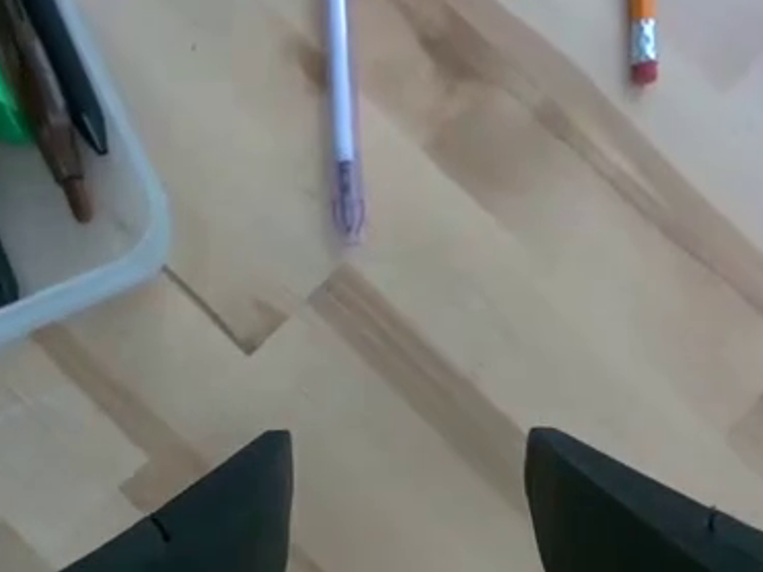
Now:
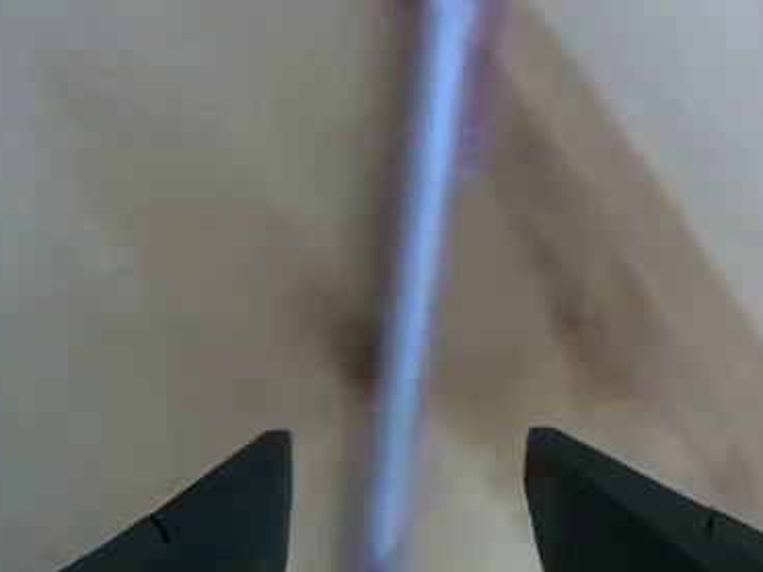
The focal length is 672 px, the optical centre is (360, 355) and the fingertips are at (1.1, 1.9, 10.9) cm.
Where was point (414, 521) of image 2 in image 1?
[362, 145]
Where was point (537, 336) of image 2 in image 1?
[414, 51]
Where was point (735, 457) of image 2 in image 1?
[546, 101]
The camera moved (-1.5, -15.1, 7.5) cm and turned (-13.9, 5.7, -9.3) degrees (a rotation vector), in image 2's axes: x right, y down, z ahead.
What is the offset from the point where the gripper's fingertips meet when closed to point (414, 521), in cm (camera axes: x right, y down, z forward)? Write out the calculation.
Match in image 1: (362, 145)
Lens distortion: small
With the camera's turn undone = (362, 145) rotated by (13.9, -5.7, 9.3) degrees = (344, -55)
Parallax in y = -55 − 521 = -576 px
Pixels from centre = -55 − 355 = -410 px
Depth = (focal length × move down − pixels from centre × move ahead) ÷ parallax = (672 × (-15.1) − (-410) × 7.5) ÷ (-576) = (-10147.2 − (-3075)) ÷ (-576) = -7072.2 ÷ (-576) = 12.3 cm
Right of the camera = (x − centre x) × depth ÷ focal length = (414 − 360) × 12.3 ÷ 672 = 1.0 cm
Down from the camera = (y − centre y) × depth ÷ focal length = (521 − 355) × 12.3 ÷ 672 = 3.0 cm
Offset = (right, down, depth) − fingertips = (1.0, 3.0, 12.3) − (1.1, 1.9, 10.9) = (-0.1, 1.1, 1.4) cm
Is that point where the fingertips would close? maybe
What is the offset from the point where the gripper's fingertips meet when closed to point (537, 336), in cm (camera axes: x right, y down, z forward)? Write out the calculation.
Match in image 1: (414, 51)
Lens distortion: small
With the camera's turn undone = (414, 51) rotated by (13.9, -5.7, 9.3) degrees = (420, -161)
Parallax in y = -161 − 336 = -497 px
Pixels from centre = -161 − 355 = -516 px
Depth = (focal length × move down − pixels from centre × move ahead) ÷ parallax = (672 × (-15.1) − (-516) × 7.5) ÷ (-497) = (-10147.2 − (-3870)) ÷ (-497) = -6277.2 ÷ (-497) = 12.6 cm
Right of the camera = (x − centre x) × depth ÷ focal length = (537 − 360) × 12.6 ÷ 672 = 3.3 cm
Down from the camera = (y − centre y) × depth ÷ focal length = (336 − 355) × 12.6 ÷ 672 = -0.4 cm
Offset = (right, down, depth) − fingertips = (3.3, -0.4, 12.6) − (1.1, 1.9, 10.9) = (2.2, -2.3, 1.7) cm
Is that point where the fingertips would close? no
